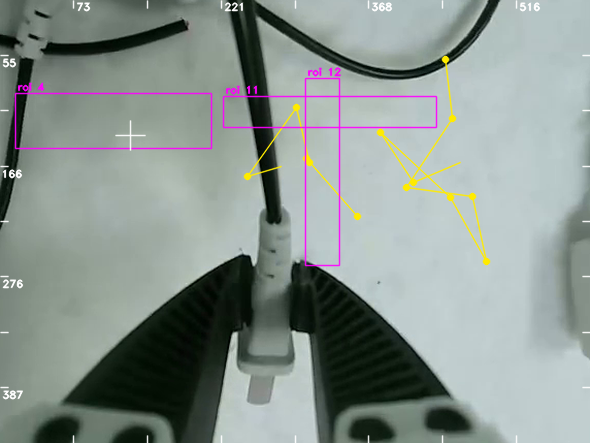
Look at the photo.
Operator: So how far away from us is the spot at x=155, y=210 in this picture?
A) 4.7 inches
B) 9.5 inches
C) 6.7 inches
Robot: C)
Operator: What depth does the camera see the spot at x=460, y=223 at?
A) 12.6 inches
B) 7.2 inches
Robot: B)
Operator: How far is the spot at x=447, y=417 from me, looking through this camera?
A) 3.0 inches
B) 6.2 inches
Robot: A)
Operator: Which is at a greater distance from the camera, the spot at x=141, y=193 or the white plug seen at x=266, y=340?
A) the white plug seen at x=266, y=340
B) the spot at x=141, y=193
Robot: B)
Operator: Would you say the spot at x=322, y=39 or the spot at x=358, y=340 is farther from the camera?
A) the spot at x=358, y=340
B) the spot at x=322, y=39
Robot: B)
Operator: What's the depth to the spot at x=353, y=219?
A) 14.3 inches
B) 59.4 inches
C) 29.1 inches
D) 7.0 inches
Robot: D)
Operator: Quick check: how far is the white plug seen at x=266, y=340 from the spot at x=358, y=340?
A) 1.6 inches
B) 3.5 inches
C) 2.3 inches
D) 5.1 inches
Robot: A)
